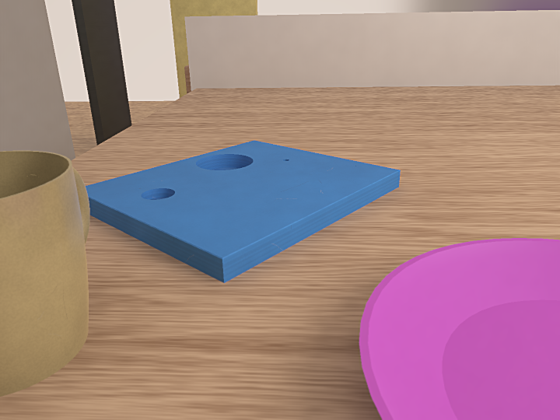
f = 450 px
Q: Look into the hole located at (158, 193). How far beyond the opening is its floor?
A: 8mm
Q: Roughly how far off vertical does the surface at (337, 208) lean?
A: 0°
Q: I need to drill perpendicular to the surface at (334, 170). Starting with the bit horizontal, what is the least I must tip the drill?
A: 90°
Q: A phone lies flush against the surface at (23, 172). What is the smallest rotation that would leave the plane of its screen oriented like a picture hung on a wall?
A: 1°
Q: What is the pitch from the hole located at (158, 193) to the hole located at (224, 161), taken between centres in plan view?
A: 89mm
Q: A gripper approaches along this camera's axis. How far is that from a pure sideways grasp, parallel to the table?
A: 23°
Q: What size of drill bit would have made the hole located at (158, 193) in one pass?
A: 24mm
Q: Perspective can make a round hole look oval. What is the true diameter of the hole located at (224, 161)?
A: 51mm
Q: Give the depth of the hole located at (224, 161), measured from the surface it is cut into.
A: 13mm
